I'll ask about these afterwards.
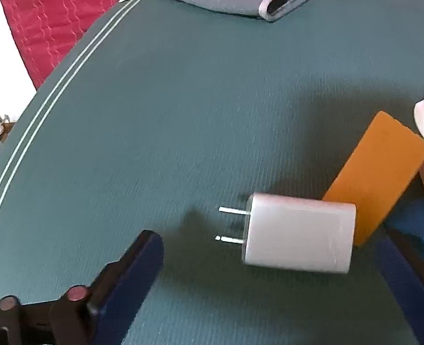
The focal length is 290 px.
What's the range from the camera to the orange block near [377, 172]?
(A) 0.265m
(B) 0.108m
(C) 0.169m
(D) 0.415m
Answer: (B)
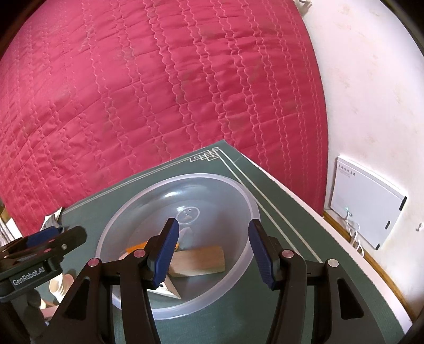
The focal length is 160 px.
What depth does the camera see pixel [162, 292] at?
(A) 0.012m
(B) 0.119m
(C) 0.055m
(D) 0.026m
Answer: (B)
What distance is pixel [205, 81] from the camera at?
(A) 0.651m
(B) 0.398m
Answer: (B)
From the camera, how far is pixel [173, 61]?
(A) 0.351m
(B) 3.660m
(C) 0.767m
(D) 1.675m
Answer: (A)
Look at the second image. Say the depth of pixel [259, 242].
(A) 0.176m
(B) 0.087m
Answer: (B)
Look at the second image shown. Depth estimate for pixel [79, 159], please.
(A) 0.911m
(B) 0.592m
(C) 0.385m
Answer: (C)
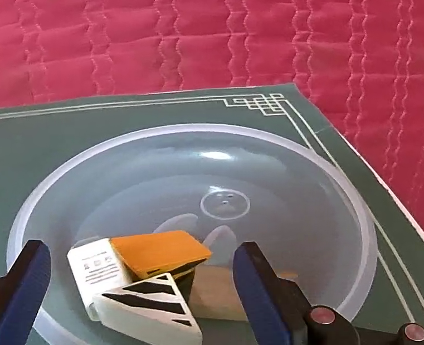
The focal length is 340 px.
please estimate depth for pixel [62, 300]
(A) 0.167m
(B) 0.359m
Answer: (A)
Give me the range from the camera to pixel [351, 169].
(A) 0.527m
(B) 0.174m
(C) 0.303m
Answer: (C)
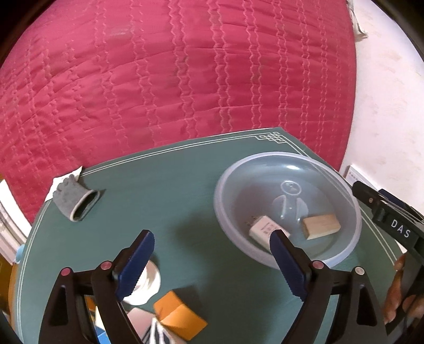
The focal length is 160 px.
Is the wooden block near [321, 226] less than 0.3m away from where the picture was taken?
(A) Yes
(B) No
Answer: (A)
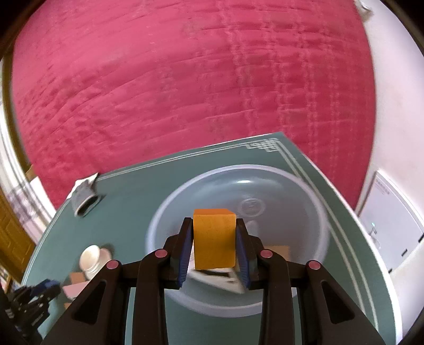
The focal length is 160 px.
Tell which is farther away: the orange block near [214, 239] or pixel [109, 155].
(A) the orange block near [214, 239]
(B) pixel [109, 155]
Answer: (B)
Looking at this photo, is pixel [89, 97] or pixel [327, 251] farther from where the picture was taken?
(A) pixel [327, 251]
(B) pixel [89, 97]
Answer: (B)
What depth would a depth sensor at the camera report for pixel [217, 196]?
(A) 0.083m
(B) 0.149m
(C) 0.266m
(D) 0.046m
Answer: (C)
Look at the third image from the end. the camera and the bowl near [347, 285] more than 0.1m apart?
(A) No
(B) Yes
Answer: (B)
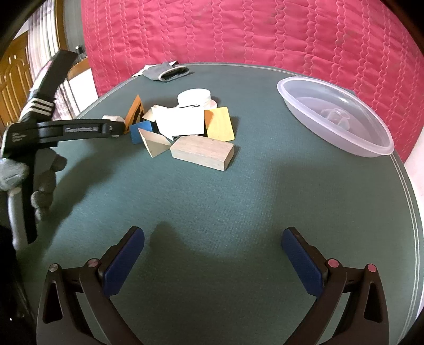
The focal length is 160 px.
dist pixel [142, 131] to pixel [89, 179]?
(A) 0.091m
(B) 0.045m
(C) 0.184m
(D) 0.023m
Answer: (A)
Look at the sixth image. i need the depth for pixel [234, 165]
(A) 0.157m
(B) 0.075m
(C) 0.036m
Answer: (A)
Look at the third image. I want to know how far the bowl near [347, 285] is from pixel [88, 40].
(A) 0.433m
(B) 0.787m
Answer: (A)
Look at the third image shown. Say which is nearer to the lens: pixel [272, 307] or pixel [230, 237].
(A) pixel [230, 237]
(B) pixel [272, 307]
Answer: (B)
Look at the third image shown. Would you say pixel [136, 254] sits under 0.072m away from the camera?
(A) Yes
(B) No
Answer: (B)
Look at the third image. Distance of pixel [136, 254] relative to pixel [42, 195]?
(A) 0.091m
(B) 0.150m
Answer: (A)
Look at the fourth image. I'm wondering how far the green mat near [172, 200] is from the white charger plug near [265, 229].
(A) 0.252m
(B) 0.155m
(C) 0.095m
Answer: (B)
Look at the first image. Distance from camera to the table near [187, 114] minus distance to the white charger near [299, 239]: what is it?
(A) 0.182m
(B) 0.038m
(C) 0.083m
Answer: (C)
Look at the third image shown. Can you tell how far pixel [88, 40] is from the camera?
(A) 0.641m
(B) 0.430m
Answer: (B)
